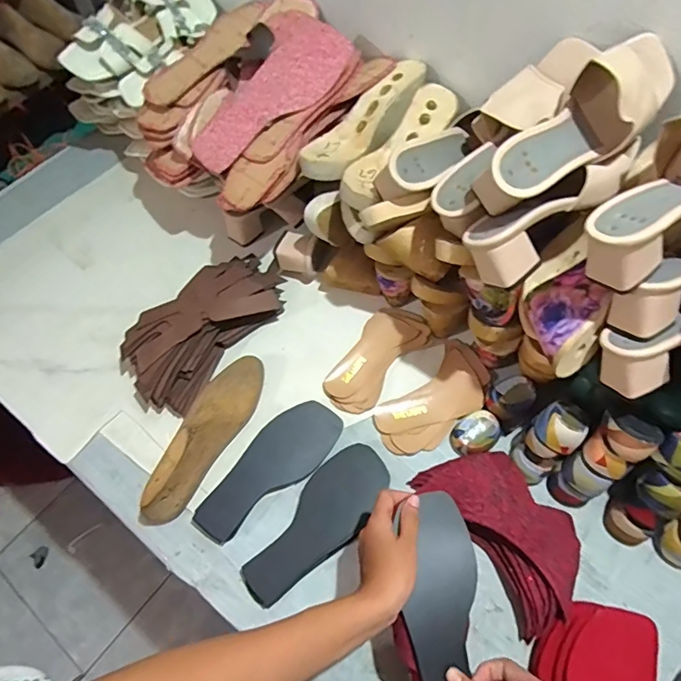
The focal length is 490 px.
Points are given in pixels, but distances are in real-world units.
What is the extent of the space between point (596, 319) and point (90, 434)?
2.092ft

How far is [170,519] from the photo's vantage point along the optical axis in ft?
1.97

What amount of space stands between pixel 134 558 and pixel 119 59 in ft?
4.09

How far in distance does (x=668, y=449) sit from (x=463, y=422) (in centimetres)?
22.4

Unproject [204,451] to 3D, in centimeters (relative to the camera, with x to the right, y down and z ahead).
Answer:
(-16.8, 13.7, 60.0)

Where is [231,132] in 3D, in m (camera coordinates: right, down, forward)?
(-0.148, -0.284, 0.663)

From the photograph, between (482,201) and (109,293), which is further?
(109,293)

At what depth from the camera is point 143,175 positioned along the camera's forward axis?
902 mm

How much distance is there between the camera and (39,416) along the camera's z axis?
678mm

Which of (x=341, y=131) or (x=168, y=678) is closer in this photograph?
(x=168, y=678)

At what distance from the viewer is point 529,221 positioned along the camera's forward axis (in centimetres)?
47.3

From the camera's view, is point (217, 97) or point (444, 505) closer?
point (444, 505)

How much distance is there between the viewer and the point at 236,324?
2.301 ft

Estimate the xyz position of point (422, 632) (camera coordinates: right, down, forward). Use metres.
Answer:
(0.077, 0.277, 0.462)

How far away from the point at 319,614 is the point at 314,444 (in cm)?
24.7

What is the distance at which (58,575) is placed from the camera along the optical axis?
4.116 ft

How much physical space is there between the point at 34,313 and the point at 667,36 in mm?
860

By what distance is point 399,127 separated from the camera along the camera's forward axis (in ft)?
2.13

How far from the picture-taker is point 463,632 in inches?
18.32

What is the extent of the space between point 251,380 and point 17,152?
842 mm

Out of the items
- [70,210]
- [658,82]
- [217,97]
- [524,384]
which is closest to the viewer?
[658,82]

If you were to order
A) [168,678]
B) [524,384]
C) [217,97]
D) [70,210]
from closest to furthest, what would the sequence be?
[168,678] < [524,384] < [217,97] < [70,210]

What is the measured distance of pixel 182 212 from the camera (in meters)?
0.89
